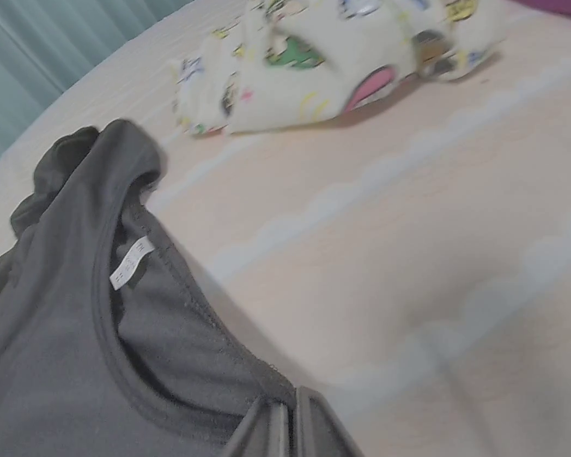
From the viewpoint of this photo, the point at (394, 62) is thirteen centimetres away.
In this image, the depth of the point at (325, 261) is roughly eleven centimetres.
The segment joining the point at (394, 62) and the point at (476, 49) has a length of five centimetres.
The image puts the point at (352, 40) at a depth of twelve centimetres.
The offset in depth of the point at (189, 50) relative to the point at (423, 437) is thirty centimetres.
